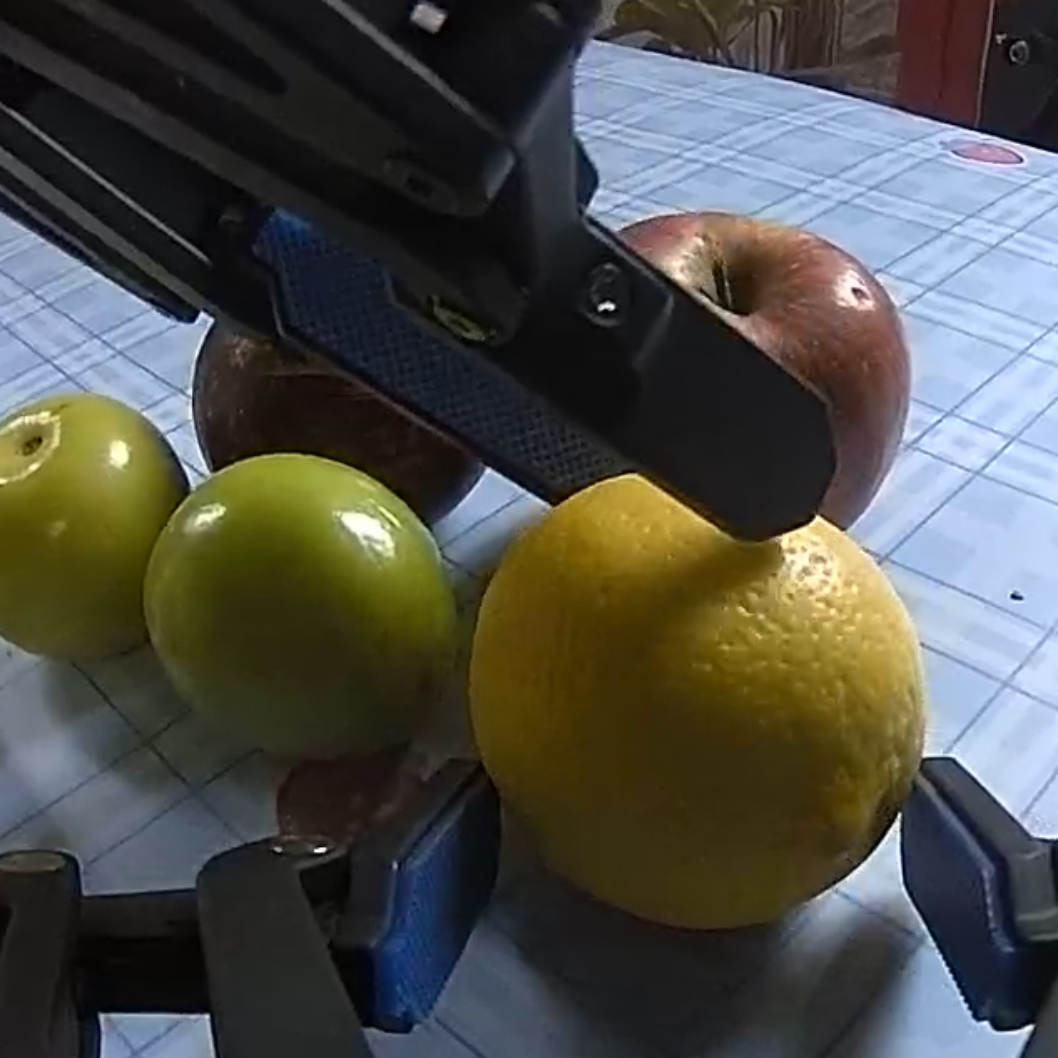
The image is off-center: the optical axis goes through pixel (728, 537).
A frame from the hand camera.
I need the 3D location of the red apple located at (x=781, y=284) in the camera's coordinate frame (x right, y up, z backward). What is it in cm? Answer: (1.5, 3.2, -20.1)
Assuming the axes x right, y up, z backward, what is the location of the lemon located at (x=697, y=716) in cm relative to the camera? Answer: (0.1, -2.3, -12.1)
